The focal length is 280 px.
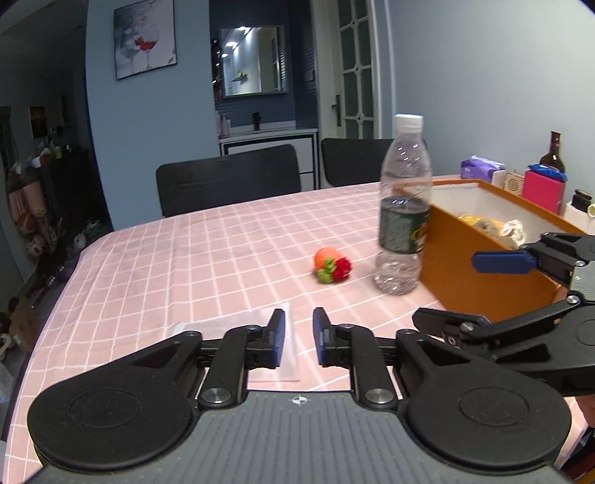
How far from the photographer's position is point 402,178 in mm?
288

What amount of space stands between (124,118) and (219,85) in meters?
0.922

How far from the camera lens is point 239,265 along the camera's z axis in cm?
44.5

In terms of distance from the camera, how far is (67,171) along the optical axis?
2175mm

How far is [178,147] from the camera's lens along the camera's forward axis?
1.733 meters

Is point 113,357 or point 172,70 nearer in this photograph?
point 113,357

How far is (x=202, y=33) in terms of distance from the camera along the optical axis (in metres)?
1.417

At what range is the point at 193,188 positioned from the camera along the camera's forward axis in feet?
2.348

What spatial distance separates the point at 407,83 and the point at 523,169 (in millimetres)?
716

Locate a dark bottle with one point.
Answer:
(554,153)

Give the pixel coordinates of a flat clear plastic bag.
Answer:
(253, 318)

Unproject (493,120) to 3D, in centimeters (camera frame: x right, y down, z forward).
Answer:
(70.5, -46.4, 75.2)

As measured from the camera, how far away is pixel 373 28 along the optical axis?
43.57 inches

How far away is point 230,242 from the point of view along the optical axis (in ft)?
1.700

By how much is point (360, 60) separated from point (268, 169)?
134.8 centimetres

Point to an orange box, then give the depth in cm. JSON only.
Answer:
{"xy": [459, 273], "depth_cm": 28.7}

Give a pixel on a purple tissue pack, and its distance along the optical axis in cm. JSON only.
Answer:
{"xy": [480, 168], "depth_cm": 78.3}

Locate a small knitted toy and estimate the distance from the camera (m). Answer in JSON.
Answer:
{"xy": [332, 265], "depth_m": 0.375}

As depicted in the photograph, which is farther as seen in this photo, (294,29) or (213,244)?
(294,29)

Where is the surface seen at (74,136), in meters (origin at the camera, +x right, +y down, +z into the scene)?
(-2.965, -1.474, 2.525)

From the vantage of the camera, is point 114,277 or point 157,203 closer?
point 114,277

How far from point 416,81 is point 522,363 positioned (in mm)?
1352

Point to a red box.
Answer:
(543, 188)
